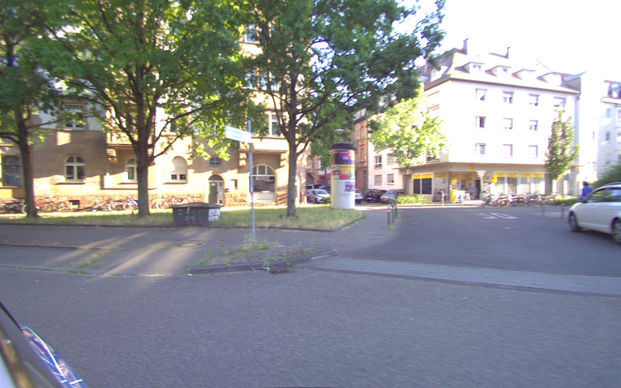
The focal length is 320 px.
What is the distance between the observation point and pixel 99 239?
10.2m

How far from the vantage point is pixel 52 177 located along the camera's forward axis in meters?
22.6

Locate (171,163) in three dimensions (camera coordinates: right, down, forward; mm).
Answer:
(-10516, -2253, 25259)

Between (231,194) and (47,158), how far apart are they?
12.8m

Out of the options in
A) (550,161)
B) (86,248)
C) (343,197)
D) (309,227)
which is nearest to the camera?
(86,248)

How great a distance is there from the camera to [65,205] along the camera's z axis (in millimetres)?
22200

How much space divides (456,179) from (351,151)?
19.1 m

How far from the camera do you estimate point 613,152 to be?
130 ft

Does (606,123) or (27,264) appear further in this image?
(606,123)

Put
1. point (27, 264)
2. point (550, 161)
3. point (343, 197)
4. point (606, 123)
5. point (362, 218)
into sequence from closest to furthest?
point (27, 264), point (362, 218), point (343, 197), point (550, 161), point (606, 123)

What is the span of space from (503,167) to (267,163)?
25732mm

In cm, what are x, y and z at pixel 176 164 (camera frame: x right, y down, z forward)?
(-1019, -216, 2536)

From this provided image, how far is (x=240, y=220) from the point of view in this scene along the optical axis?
12610mm

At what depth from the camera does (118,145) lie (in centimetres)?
2279

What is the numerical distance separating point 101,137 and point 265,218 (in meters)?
16.9

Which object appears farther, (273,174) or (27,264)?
(273,174)

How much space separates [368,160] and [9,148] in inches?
1595

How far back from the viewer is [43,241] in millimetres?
10059

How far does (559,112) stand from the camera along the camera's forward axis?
37.0 meters

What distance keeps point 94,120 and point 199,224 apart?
1720cm

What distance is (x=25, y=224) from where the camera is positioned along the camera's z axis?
1470 cm

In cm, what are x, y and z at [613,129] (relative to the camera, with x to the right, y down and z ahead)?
(3774, -754, 3956)

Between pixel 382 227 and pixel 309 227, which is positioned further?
pixel 382 227
